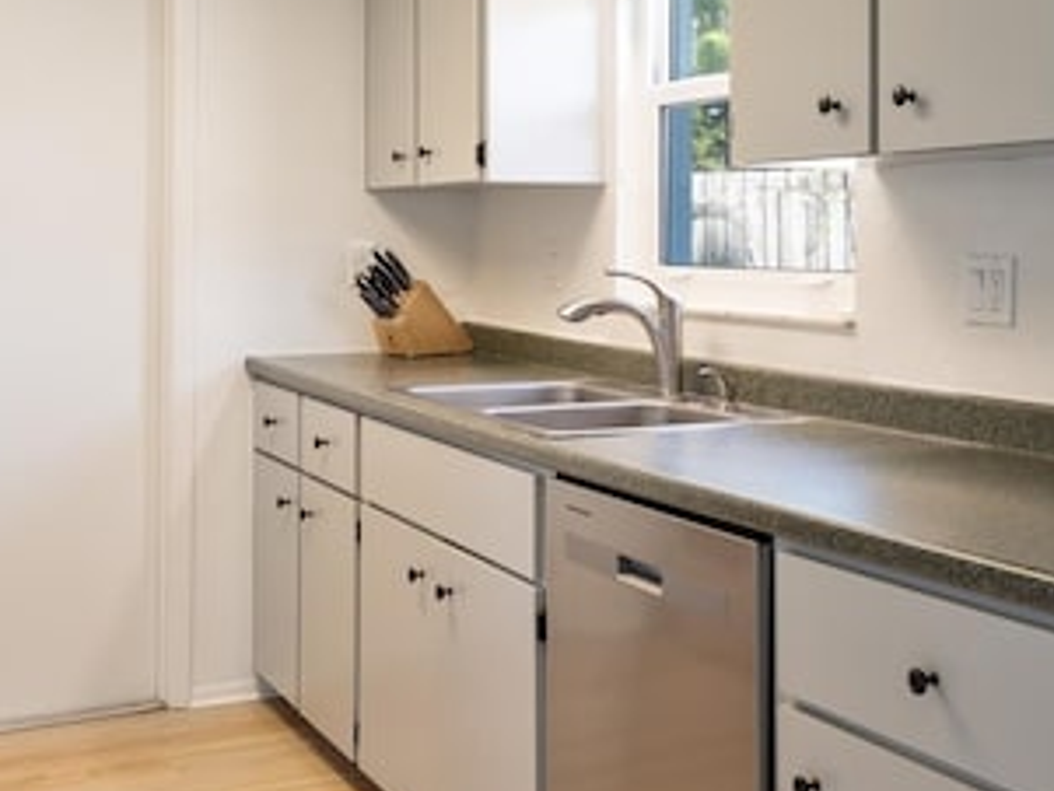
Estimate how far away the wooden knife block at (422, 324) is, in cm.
405.5
